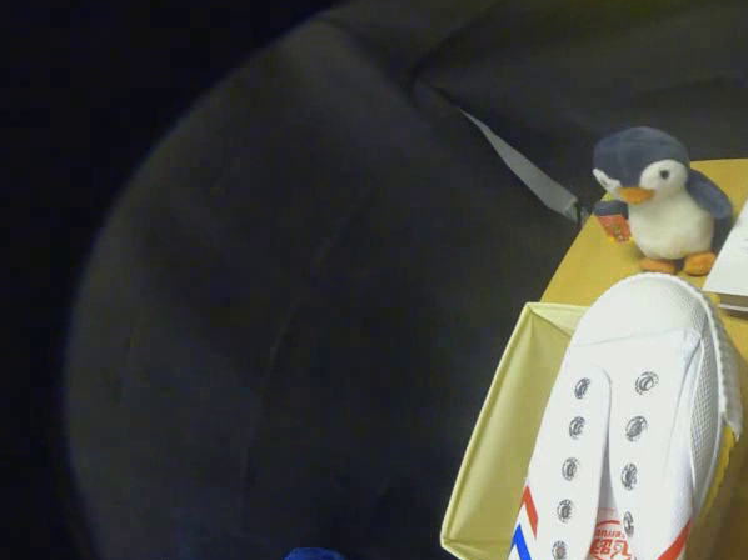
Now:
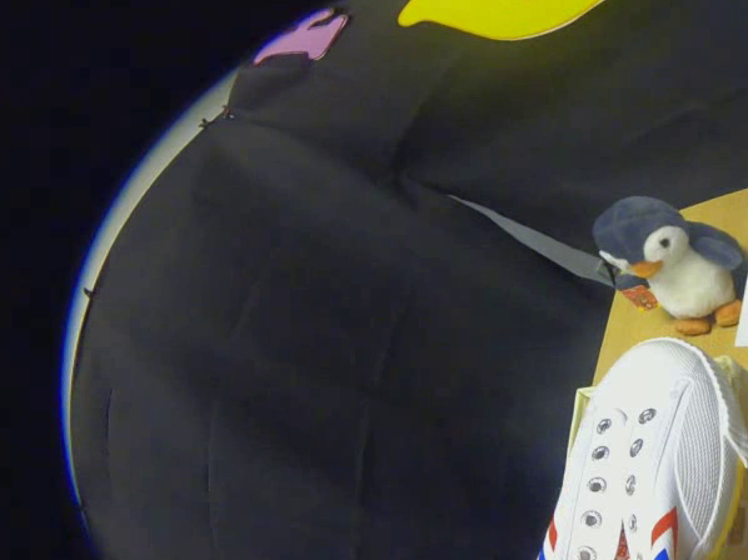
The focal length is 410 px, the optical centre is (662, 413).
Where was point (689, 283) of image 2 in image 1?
[672, 221]
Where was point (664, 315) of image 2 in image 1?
[633, 250]
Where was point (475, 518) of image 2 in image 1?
[376, 435]
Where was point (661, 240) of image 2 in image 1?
[661, 171]
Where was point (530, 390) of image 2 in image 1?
[464, 311]
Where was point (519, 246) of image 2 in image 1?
[500, 166]
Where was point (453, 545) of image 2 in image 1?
[348, 461]
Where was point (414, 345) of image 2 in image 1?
[364, 242]
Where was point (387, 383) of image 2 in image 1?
[325, 276]
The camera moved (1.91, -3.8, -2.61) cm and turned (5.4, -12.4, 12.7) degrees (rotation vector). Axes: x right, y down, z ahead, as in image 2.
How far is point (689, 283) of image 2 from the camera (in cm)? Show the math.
In image 1: (672, 221)
Lens distortion: too large to triangulate
Depth ≈ 46.2 cm
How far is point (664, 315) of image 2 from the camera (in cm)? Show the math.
In image 1: (633, 250)
Lens distortion: too large to triangulate
Depth ≈ 64.5 cm
